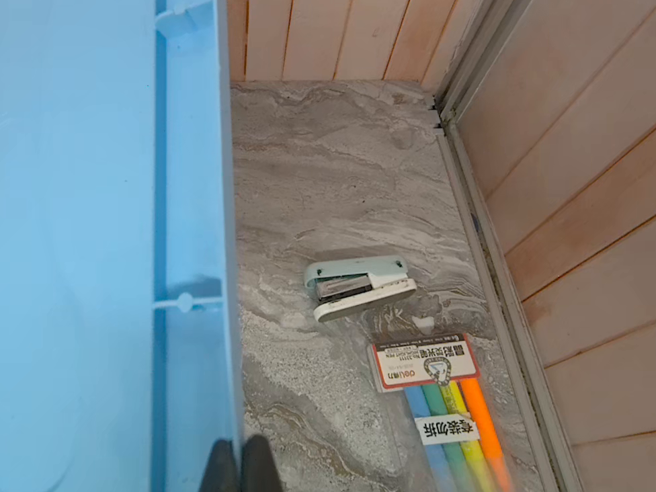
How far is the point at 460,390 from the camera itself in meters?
0.45

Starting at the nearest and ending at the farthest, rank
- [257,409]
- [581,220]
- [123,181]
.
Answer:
[123,181] < [257,409] < [581,220]

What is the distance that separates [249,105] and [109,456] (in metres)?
0.52

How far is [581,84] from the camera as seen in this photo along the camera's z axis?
0.47 metres

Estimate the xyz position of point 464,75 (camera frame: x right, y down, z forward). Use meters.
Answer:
(0.164, -0.203, 0.595)

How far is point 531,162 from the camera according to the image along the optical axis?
1.776 feet

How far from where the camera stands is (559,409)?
0.53 meters

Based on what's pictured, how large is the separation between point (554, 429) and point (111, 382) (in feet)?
1.66

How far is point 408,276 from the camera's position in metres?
0.50

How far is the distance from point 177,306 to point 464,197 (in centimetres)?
51.8

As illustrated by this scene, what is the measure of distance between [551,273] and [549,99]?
0.17 m

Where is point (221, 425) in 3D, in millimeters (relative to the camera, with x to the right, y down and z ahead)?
(-23, 35, 94)

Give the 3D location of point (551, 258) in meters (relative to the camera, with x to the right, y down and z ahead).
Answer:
(0.223, 0.009, 0.527)

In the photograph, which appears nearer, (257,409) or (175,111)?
(175,111)

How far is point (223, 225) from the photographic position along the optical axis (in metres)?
0.09

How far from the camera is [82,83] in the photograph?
120 millimetres

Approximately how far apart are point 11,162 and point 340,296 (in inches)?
14.11

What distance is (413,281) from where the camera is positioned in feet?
1.54

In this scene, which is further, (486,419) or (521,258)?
(521,258)

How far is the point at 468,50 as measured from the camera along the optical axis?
1.906 feet

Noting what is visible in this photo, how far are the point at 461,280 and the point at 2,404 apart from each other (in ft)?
1.51

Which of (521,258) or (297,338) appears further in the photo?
(521,258)

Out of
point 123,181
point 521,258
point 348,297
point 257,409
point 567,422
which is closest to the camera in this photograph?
point 123,181
